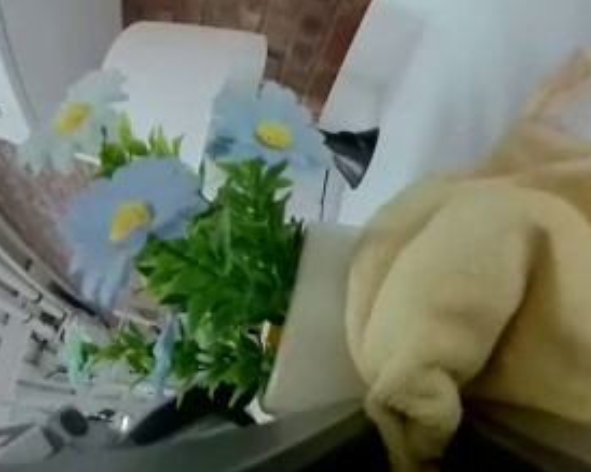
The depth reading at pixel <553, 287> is 0.082 metres.
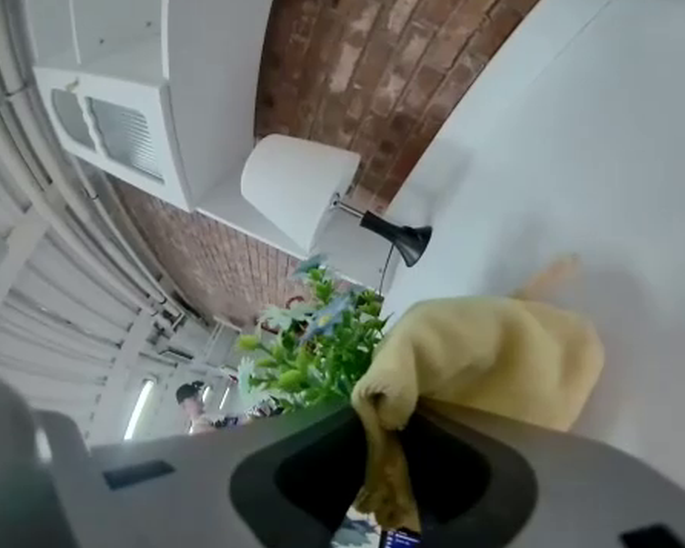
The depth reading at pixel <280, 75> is 0.493 metres.
